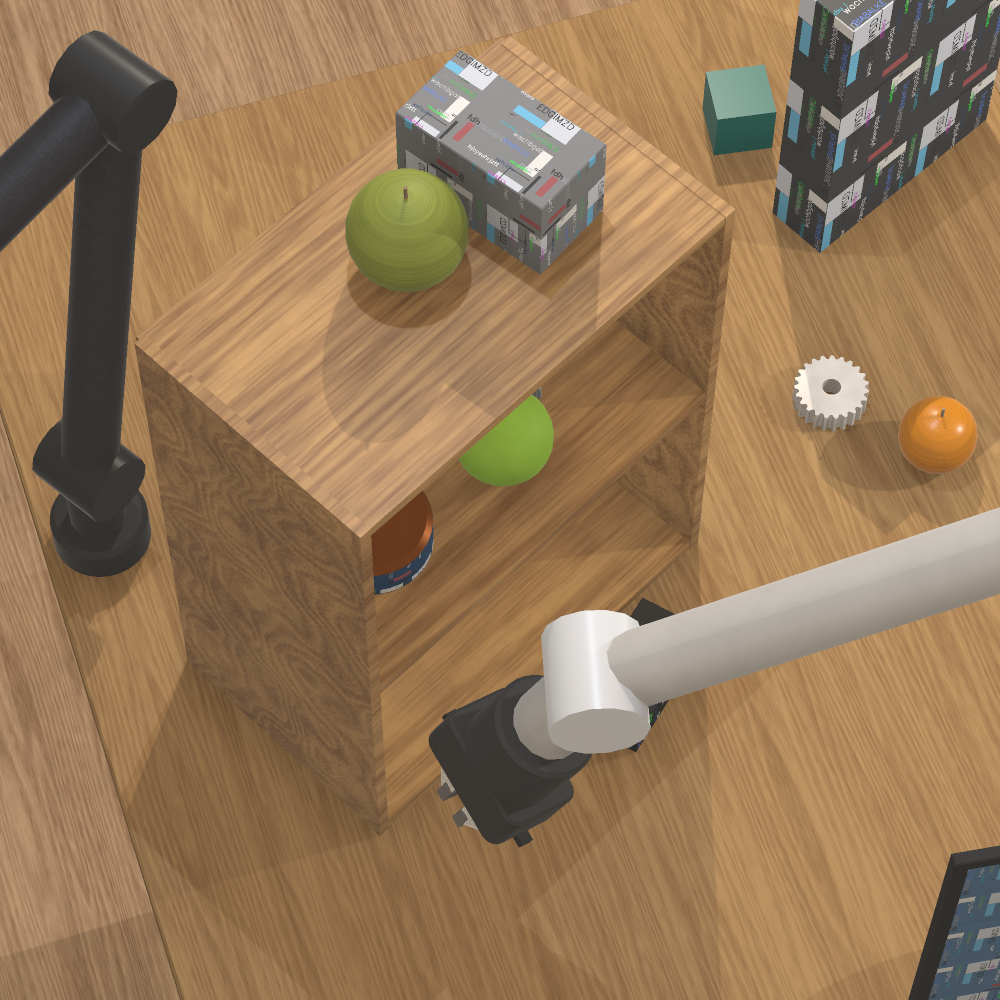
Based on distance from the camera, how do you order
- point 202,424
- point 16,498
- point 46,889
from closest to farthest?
point 202,424 < point 46,889 < point 16,498

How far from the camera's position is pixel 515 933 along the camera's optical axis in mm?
2353

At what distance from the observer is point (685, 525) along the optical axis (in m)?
2.490

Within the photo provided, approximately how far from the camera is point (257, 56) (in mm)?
3712

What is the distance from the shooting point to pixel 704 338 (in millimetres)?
2268

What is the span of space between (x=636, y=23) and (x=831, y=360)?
374 mm

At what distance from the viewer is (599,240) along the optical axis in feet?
6.978

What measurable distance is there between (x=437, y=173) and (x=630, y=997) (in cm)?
61.3

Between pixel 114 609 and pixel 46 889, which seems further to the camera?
pixel 46 889

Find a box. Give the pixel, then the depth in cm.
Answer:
(504, 159), 207.0 cm

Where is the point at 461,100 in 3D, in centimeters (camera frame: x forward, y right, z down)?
(209.3, -2.4, -25.2)

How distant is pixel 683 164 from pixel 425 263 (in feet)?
2.215

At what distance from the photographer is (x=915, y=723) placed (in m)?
2.438

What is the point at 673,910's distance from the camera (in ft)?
7.751

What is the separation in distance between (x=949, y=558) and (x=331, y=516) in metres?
0.376

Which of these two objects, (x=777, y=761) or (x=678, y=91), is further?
(x=678, y=91)

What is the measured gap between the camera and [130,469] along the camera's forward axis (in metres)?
2.410

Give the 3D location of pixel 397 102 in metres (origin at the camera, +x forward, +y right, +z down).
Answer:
(2.722, -0.084, -0.326)
